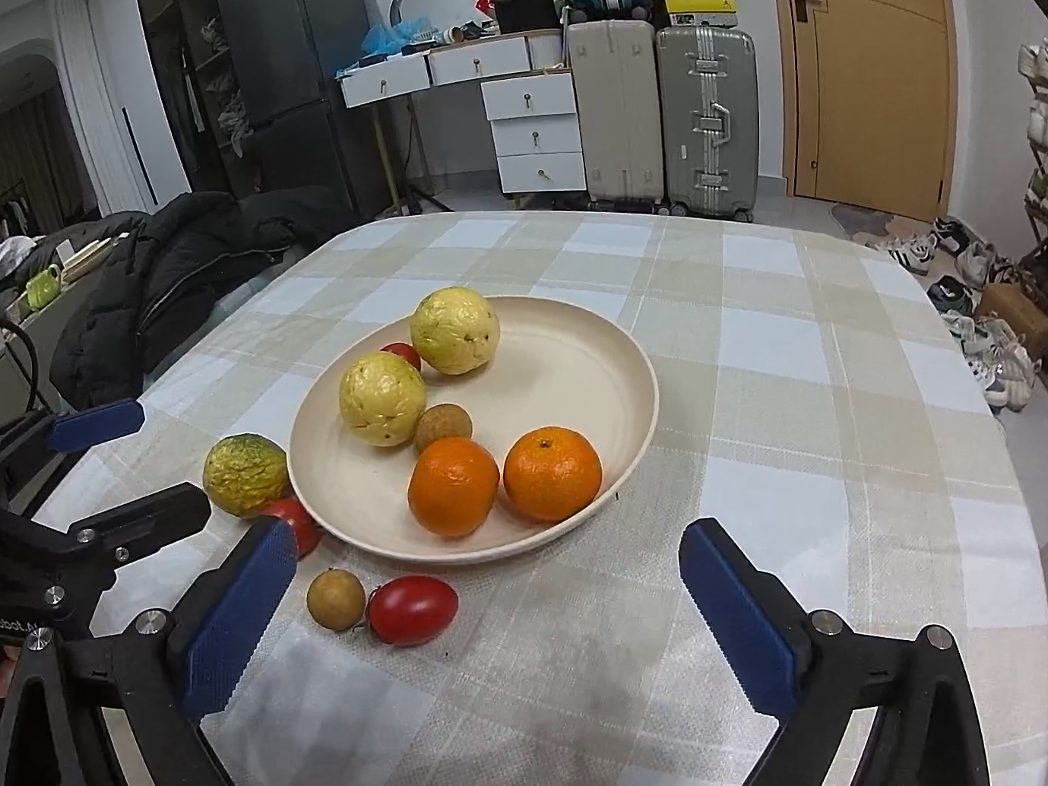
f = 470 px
* **the black jacket z distance from camera:** 739 millimetres
* **farther from camera (the cream plate vs the big orange mandarin seen at <456, 477>):** The cream plate
* **the big orange mandarin seen at <456, 477> aperture needed:** 37 millimetres
